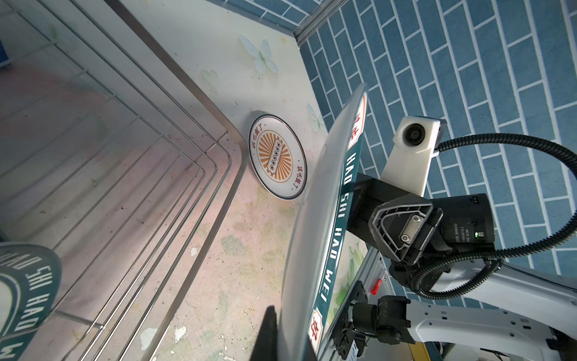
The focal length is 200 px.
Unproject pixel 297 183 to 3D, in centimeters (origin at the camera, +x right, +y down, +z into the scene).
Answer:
(3.9, -2.9, 46.9)

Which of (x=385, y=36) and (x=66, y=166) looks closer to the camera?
(x=66, y=166)

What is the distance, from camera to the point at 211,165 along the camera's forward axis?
1.104 feet

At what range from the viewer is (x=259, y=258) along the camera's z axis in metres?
0.369

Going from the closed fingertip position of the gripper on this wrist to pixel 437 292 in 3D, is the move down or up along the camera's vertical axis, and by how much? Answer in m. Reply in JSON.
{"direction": "down", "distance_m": 0.052}

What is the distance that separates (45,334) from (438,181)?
829mm

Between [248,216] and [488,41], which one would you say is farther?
[488,41]

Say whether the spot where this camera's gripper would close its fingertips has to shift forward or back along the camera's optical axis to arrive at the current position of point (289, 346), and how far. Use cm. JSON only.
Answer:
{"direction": "back", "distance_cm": 2.9}

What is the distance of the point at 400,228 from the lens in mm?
178

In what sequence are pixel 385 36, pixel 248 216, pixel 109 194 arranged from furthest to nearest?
pixel 385 36 > pixel 248 216 > pixel 109 194

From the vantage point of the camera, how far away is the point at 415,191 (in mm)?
202

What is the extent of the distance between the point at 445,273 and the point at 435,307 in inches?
9.88

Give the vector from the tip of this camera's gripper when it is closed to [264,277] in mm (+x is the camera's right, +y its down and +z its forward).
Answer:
(-29, 86, 275)

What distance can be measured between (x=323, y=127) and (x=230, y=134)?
14.79 inches

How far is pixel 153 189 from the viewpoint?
26.6cm

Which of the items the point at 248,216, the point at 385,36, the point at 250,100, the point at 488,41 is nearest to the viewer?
the point at 248,216

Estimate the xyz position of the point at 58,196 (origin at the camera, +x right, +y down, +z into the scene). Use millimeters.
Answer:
(-225, -2, 205)

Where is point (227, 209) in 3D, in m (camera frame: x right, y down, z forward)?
(-0.089, 0.019, 0.342)

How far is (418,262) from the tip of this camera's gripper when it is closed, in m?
0.176

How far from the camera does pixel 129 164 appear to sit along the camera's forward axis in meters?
0.254

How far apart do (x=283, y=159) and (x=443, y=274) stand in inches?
12.93

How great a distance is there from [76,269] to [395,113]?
760 millimetres

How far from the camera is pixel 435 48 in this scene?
52.4 cm

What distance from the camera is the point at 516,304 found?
249 millimetres

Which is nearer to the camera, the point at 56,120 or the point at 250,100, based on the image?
the point at 56,120

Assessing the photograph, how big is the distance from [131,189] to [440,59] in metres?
0.734

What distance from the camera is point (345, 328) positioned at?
19.23 inches
